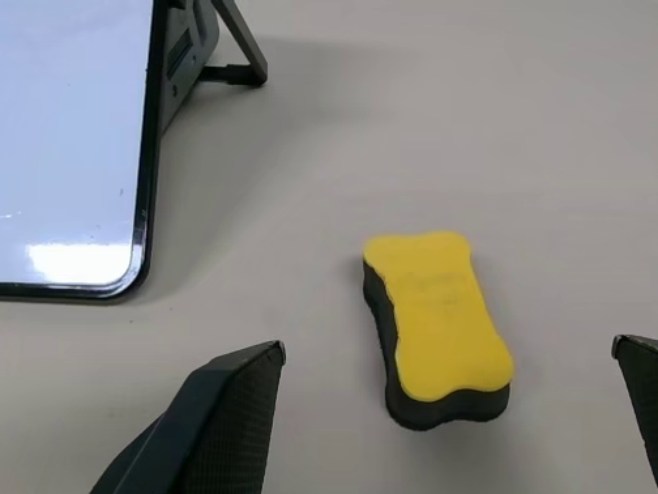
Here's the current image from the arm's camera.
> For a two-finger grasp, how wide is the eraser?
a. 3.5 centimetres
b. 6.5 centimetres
a.
